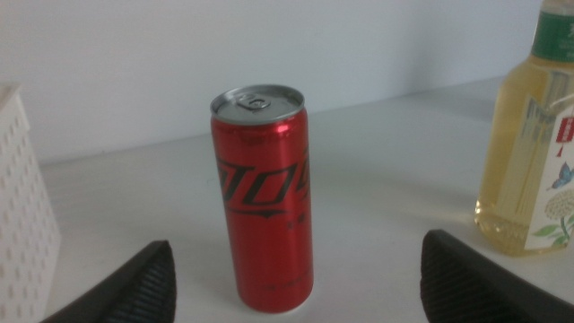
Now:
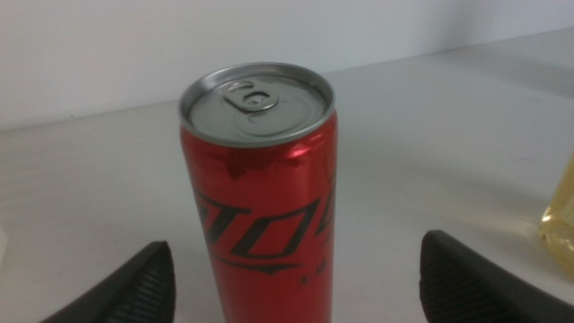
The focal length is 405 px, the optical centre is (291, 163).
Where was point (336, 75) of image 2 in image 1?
[320, 114]
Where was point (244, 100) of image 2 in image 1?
[249, 104]
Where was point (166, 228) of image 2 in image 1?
[183, 229]
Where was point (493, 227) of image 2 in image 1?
[441, 218]
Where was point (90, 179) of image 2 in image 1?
[120, 197]
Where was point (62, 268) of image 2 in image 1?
[103, 259]
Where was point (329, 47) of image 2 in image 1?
[313, 91]
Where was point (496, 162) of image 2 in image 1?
[447, 174]
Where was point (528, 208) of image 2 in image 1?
[469, 205]
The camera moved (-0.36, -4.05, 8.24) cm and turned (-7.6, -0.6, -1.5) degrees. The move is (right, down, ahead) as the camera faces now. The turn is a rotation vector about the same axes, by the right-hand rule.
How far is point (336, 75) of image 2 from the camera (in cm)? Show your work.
Match in image 1: (320, 114)
Lens distortion: small
With the camera's turn undone = (320, 114) rotated by (7.6, 0.6, 1.5) degrees = (327, 59)
Parallax in y = 59 − 75 = -16 px
Pixels from centre = 59 − 163 = -104 px
Depth = (focal length × move down − pixels from centre × move ahead) / parallax = (405 × (-4.05) − (-104) × 8.24) / (-16) = (-1640.25 − (-856.96)) / (-16) = -783.29 / (-16) = 49.0 cm
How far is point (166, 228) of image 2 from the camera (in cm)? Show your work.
Match in image 1: (183, 229)
Lens distortion: small
With the camera's turn undone = (183, 229) rotated by (7.6, 0.6, 1.5) degrees = (188, 172)
Parallax in y = 172 − 228 = -56 px
Pixels from centre = 172 − 163 = 9 px
Depth = (focal length × move down − pixels from centre × move ahead) / parallax = (405 × (-4.05) − 9 × 8.24) / (-56) = (-1640.25 − 74.16) / (-56) = -1714.41 / (-56) = 30.6 cm
